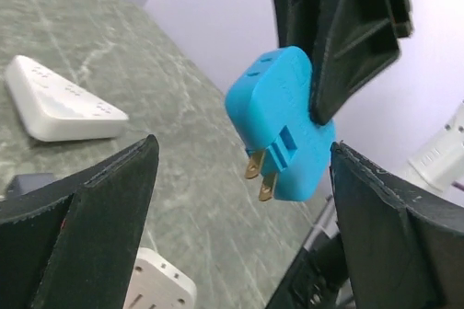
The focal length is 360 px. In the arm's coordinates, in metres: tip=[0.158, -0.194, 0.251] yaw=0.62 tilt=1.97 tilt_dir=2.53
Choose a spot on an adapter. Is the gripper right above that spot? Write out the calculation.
Adapter: pixel (282, 125)
Going straight down, the gripper lands at: (243, 148)
Gap right in the image ≈ 0.010 m
Gap up in the image ≈ 0.012 m
Image right, in the arm's axes = (cos(yaw), sin(yaw)) = (cos(0.62), sin(0.62)) = (0.814, 0.581)
Image up, in the arm's axes = (-sin(yaw), cos(yaw)) = (-0.581, 0.814)
Move = gap right · image right + gap up · image up = 0.010 · (0.814, 0.581) + 0.012 · (-0.581, 0.814) = (0.001, 0.016) m
Target = tip + move = (0.158, -0.194) + (0.001, 0.016) = (0.159, -0.178) m
Length of the move = √(0.001² + 0.016²) = 0.016 m
Lined up (within 0.02 m)? 0.016 < 0.02, so yes
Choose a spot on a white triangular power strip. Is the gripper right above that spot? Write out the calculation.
White triangular power strip: pixel (61, 100)
Going straight down, the gripper lands at: (243, 148)
Gap right in the image ≈ -0.129 m
Gap up in the image ≈ 0.247 m
Image right, in the arm's axes = (cos(yaw), sin(yaw)) = (cos(0.62), sin(0.62)) = (0.814, 0.581)
Image up, in the arm's axes = (-sin(yaw), cos(yaw)) = (-0.581, 0.814)
Move = gap right · image right + gap up · image up = -0.129 · (0.814, 0.581) + 0.247 · (-0.581, 0.814) = (-0.249, 0.126) m
Target = tip + move = (0.158, -0.194) + (-0.249, 0.126) = (-0.091, -0.068) m
Length of the move = √((-0.249)² + 0.126²) = 0.279 m
Lined up (within 0.02 m)? 0.279 ≥ 0.02, so no
